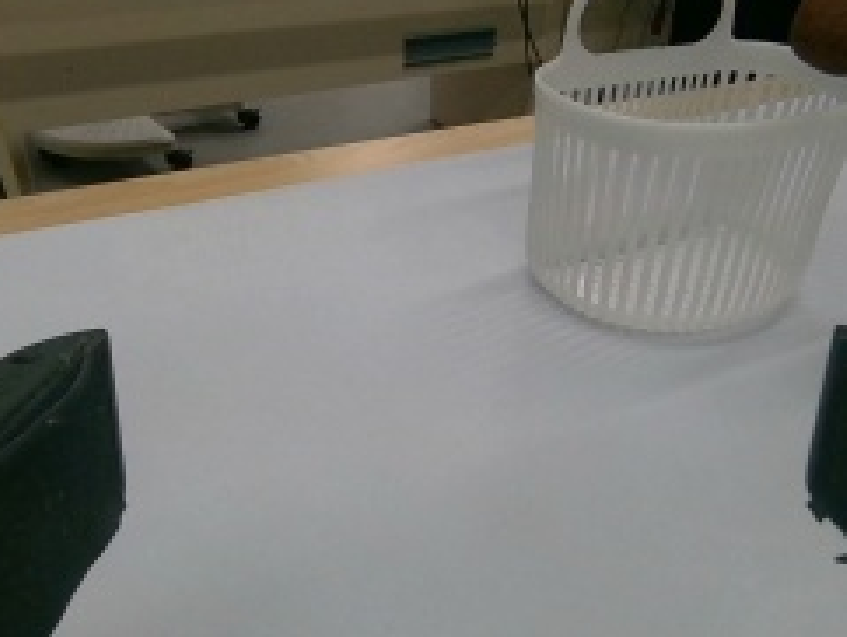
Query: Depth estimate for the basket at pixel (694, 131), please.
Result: 26.3 centimetres
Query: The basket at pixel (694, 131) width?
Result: 12.1 centimetres
